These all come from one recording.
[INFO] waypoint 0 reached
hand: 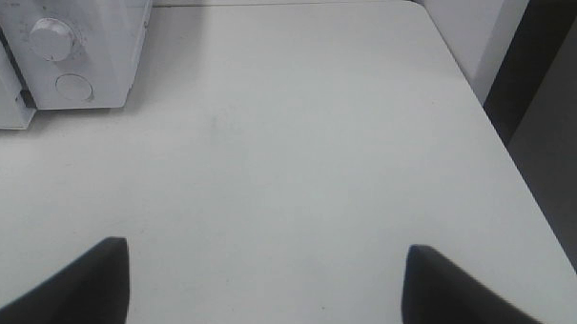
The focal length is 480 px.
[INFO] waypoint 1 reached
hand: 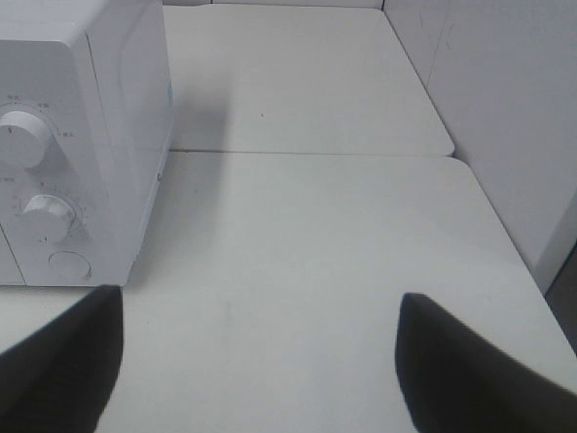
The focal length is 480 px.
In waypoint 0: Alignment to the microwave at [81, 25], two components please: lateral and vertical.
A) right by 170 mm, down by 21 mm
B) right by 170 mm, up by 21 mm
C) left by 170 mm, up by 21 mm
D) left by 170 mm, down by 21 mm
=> C
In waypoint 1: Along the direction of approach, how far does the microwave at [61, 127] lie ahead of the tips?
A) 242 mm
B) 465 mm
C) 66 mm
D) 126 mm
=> A
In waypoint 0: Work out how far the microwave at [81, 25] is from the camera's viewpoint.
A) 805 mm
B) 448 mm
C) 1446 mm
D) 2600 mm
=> B
